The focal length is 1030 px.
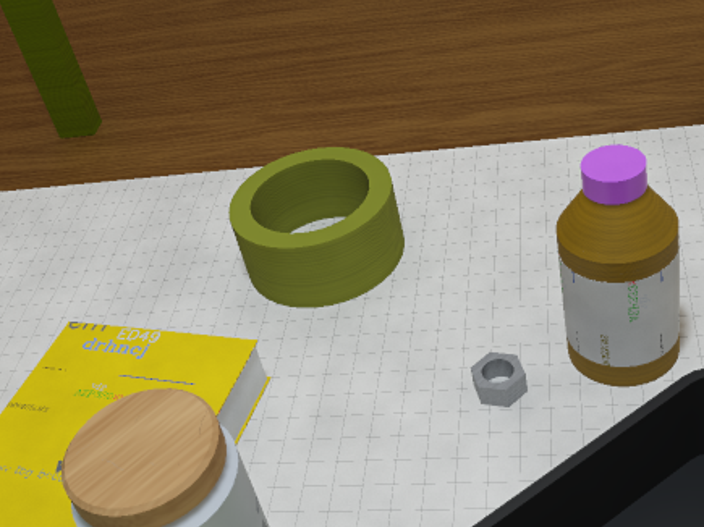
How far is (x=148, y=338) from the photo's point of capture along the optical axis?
0.59 metres

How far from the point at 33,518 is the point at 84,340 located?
12.6 centimetres

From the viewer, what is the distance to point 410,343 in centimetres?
59.1

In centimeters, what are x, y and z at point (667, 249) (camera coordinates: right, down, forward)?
(14.8, -0.6, 48.6)

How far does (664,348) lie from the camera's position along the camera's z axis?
52.4cm

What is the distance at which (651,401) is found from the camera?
452mm

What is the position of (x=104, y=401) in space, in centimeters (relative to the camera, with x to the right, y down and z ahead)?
(-13.4, 7.5, 56.0)

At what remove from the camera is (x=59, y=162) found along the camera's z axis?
2278 millimetres

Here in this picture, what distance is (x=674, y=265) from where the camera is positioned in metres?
0.50

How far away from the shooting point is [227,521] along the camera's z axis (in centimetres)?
40.4

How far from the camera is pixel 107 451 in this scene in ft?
1.33
